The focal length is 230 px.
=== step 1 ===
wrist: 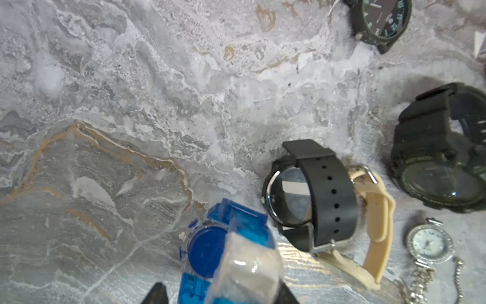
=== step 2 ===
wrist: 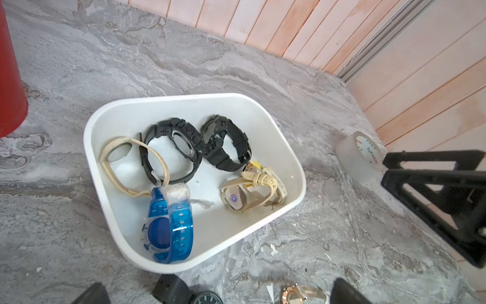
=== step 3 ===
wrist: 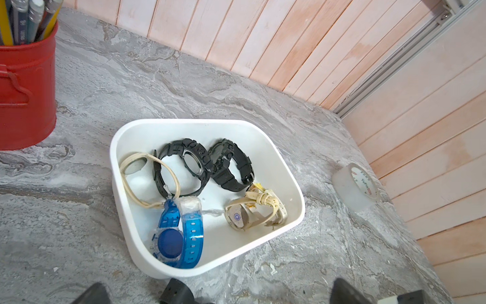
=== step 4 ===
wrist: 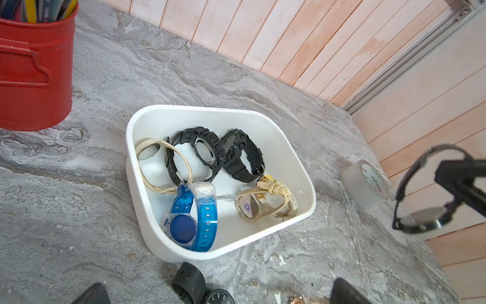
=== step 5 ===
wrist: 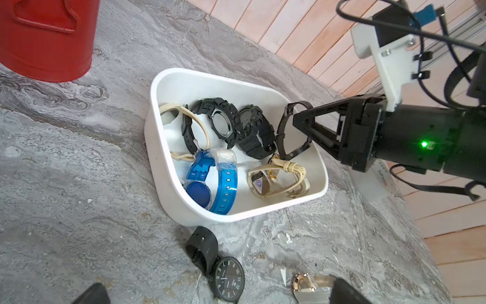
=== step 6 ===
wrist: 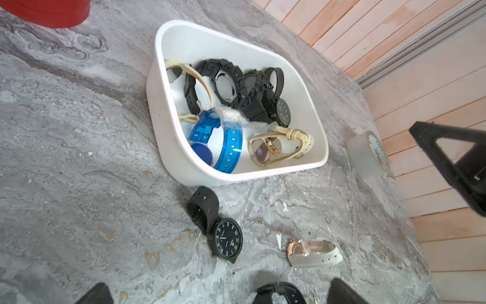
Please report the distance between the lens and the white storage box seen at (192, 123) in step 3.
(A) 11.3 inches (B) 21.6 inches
A
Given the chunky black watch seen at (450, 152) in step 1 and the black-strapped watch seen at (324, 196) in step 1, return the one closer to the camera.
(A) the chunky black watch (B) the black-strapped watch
B
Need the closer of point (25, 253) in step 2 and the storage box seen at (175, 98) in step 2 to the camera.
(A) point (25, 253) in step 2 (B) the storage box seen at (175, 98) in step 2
A
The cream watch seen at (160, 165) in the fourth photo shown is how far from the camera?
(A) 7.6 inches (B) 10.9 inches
B
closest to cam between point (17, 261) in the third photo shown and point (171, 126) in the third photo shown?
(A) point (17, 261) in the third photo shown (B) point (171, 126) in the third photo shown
A
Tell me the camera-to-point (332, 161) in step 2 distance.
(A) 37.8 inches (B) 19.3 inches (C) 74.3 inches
B
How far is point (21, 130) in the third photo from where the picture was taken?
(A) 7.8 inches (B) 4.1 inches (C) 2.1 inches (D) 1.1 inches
A
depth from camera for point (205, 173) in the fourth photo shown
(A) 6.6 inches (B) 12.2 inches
B
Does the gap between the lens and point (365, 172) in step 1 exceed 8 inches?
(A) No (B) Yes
A
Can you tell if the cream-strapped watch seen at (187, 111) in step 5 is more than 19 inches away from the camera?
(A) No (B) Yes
A
